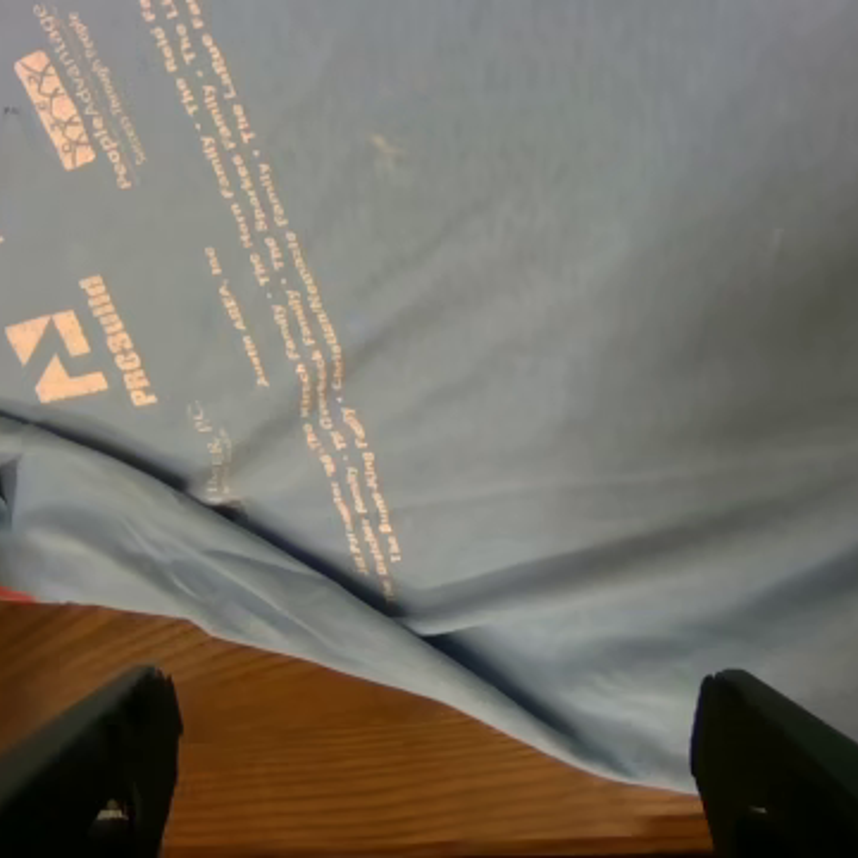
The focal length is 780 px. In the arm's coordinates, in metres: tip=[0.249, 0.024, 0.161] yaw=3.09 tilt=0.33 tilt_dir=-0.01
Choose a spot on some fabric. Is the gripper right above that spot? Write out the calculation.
Fabric: at (561, 356)
Going straight down, the gripper lands at: (618, 316)
Gap right in the picture: about -0.017 m
Gap up in the picture: about -0.016 m
Picture right, in the arm's axes = (cos(yaw), sin(yaw)) = (cos(3.09), sin(3.09)) = (-0.999, 0.052)
Picture up, in the arm's axes = (-sin(yaw), cos(yaw)) = (-0.052, -0.999)
Move = gap right * picture right + gap up * picture up = -0.017 * (-0.999, 0.052) + (-0.016) * (-0.052, -0.999) = (0.018, 0.015) m
New position = tip + move = (0.249, 0.024) + (0.018, 0.015) = (0.267, 0.039) m
Distance to move = sqrt(0.018^2 + 0.015^2) = 0.023 m
Lined up (within 0.02 m)? 0.023 >= 0.02, so no
